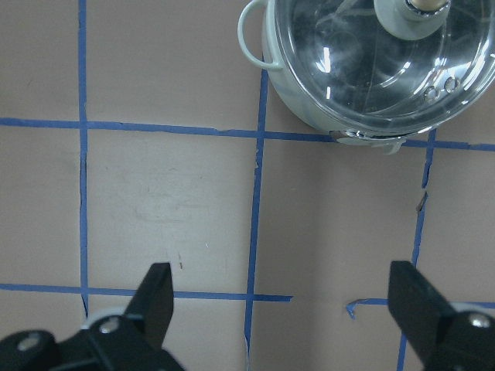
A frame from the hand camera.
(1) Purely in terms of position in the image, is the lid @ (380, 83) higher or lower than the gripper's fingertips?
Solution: higher
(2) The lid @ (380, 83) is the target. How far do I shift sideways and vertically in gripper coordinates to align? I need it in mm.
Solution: right by 136 millimeters, then up by 101 millimeters
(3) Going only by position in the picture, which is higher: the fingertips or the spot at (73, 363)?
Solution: the fingertips
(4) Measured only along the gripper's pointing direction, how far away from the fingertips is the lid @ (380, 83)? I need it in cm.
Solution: approx. 31.2 centimeters
